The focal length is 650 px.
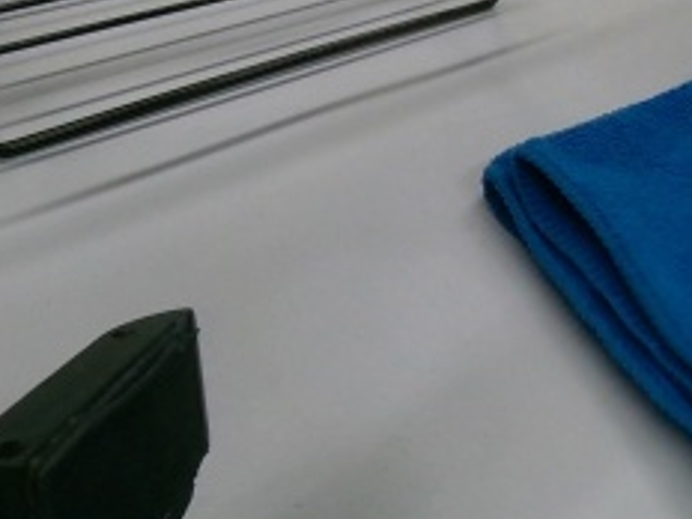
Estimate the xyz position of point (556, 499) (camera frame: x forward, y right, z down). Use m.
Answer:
(0.145, 0.050, 0.057)

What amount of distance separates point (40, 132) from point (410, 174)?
113 mm

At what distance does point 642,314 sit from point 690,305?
0.63 inches

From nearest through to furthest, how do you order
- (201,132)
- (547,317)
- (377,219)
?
(547,317) → (377,219) → (201,132)

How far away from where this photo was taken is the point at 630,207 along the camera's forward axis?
0.614 ft

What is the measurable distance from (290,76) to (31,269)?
0.11m

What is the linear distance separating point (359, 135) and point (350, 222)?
3.9cm

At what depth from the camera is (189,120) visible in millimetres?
222

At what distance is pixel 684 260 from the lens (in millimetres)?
178

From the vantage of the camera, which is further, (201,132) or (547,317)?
(201,132)

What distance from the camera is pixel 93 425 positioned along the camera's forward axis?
67 millimetres

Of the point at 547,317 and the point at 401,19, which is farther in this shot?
the point at 401,19

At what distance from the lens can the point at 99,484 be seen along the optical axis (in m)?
0.07

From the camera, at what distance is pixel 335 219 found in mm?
197

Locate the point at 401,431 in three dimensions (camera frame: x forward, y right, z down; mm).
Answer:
(155, 14, 42)

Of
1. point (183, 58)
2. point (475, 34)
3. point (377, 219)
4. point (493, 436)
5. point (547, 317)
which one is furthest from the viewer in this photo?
point (475, 34)

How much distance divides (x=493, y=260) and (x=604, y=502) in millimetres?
75

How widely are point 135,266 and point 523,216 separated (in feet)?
0.36

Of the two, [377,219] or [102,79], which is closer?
[377,219]

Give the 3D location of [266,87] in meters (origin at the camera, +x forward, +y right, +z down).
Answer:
(0.234, -0.026, -0.059)

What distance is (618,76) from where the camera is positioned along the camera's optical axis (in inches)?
9.90

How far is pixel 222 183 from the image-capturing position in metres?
0.20

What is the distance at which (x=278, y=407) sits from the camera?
15.9cm
